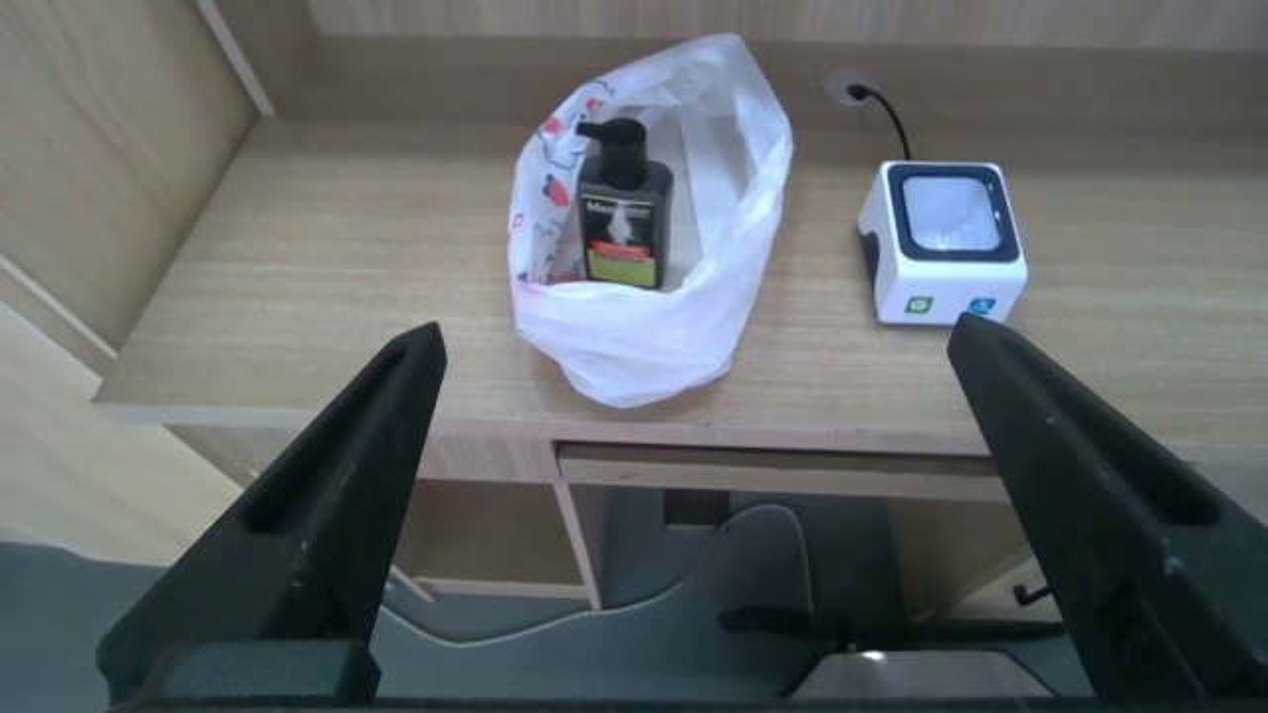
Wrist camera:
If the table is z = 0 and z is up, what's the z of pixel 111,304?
0.0 centimeters
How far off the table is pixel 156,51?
9.8 centimeters
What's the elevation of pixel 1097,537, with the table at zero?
31.0 centimeters
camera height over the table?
39.5 centimeters
